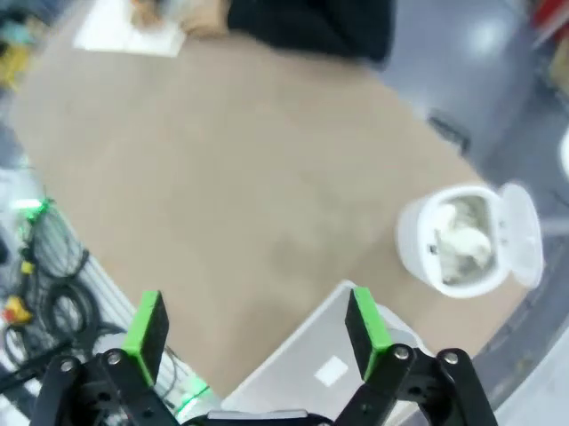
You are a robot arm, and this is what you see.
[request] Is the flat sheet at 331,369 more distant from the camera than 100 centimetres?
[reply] no
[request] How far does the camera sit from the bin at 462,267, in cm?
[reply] about 40.4 centimetres
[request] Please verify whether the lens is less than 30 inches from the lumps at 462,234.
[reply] yes
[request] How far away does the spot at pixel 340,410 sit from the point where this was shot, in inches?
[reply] about 19.3 inches
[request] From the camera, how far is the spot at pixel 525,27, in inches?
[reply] about 48.3 inches
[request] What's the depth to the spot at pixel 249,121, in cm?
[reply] about 51.9 centimetres
